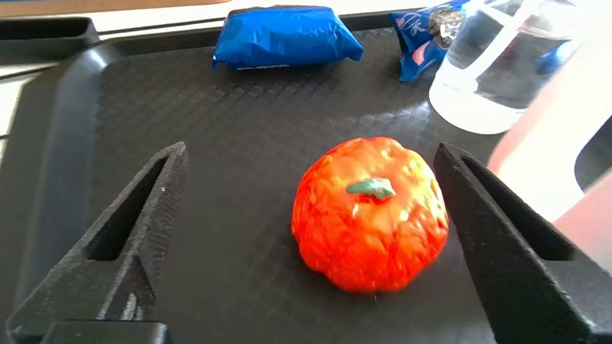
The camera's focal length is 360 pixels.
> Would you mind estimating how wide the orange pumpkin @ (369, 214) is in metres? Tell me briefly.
0.078 m, roughly.
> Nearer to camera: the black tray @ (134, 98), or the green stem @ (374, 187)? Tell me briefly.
The closer one is the green stem.
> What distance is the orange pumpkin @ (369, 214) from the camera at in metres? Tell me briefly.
The camera is 0.158 m from the orange pumpkin @ (369, 214).
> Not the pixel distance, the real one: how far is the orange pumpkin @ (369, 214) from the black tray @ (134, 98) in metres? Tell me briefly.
Roughly 0.201 m.
